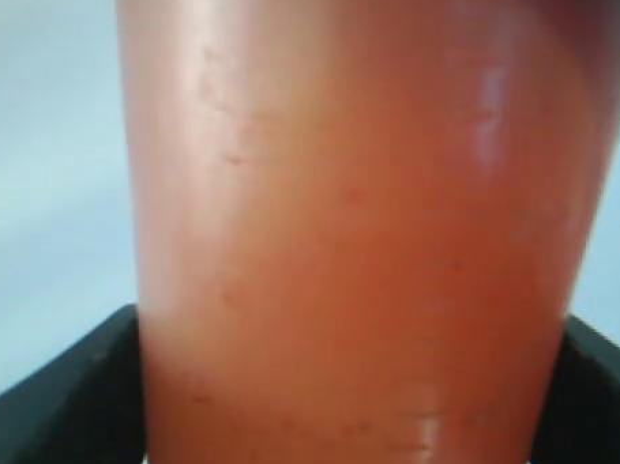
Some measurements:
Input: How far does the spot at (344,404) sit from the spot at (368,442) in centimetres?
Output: ~0.7 cm
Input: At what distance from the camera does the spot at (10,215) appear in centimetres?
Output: ~47.7 cm
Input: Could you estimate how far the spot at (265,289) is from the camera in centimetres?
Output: ~8.2 cm
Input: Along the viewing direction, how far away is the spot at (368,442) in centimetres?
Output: ~8.7 cm
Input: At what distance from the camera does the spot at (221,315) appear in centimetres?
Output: ~8.6 cm
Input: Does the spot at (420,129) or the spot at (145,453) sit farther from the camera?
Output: the spot at (145,453)
